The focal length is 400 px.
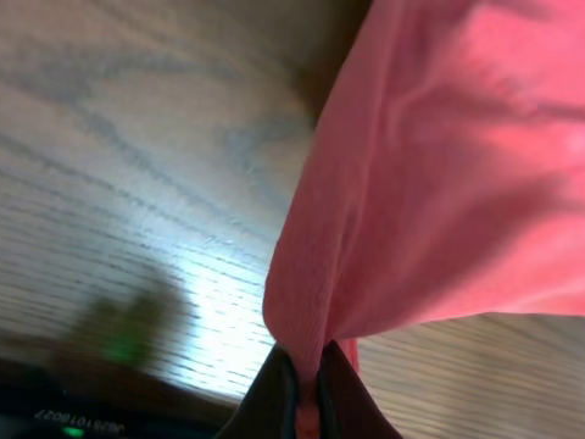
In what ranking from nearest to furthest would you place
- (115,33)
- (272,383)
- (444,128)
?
(272,383) → (115,33) → (444,128)

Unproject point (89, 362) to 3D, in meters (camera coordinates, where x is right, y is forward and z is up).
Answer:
(-0.118, 0.234, -0.084)

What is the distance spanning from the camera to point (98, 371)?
9.28 inches

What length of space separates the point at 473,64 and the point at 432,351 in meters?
0.18

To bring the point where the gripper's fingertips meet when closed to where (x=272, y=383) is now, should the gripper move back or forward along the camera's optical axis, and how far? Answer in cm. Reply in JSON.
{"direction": "back", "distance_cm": 2.4}

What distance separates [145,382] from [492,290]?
219 mm

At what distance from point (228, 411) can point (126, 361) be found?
2.80 inches

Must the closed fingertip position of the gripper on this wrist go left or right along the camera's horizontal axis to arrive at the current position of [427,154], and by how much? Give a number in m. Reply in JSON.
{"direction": "right", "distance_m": 0.074}

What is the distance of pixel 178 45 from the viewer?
0.20m

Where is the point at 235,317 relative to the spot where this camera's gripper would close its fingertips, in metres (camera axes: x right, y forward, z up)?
(-0.036, 0.143, -0.025)

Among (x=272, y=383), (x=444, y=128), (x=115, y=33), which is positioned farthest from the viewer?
(x=444, y=128)

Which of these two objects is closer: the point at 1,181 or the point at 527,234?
the point at 1,181

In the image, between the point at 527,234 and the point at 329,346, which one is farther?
the point at 527,234

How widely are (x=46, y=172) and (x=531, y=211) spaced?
0.28 meters

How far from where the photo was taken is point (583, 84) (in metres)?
0.22

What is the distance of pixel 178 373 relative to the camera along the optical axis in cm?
24.2

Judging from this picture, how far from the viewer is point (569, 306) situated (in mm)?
257

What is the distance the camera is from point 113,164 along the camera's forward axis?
8.28 inches

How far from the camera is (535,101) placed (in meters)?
0.22

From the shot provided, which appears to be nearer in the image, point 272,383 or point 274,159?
point 272,383

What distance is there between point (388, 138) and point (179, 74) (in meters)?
0.11

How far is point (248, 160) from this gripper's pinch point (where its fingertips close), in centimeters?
14.2

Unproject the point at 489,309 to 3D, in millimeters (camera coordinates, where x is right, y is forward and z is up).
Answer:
(124, 244, -56)

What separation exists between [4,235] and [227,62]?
0.15m

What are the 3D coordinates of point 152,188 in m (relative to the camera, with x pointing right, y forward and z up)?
(-0.075, 0.216, 0.017)

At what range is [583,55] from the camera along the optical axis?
0.21 metres

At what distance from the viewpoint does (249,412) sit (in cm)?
6.2
